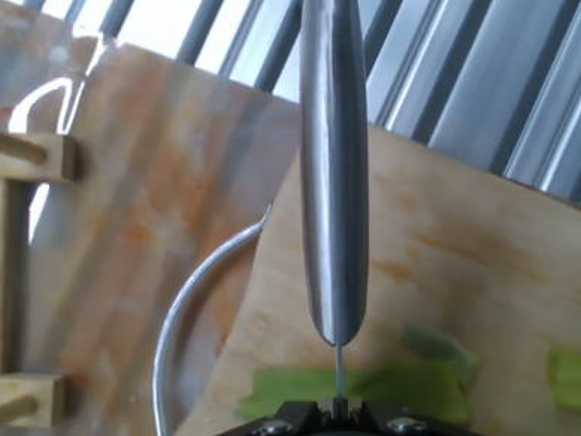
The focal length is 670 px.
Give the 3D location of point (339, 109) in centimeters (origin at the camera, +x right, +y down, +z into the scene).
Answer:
(1.2, -2.6, 16.0)

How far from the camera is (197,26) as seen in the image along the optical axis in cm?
33.3

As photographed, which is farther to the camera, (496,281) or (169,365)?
(169,365)

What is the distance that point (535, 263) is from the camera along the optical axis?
29.1 centimetres

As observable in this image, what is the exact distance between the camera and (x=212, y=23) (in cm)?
33.3

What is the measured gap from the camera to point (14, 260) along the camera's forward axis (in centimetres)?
33.6

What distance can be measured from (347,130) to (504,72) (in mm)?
186

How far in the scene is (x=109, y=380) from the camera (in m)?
0.328

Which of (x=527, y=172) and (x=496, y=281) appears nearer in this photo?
(x=496, y=281)

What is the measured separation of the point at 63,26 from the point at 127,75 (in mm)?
40

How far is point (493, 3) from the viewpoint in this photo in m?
0.318

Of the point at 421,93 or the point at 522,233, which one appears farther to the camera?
the point at 421,93

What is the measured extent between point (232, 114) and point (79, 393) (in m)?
0.150

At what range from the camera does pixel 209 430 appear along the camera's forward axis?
30.5 centimetres

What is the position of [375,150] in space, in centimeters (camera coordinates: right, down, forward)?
(3.8, -3.1, 30.1)

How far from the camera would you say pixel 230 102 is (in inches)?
12.92

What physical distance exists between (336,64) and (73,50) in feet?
0.710
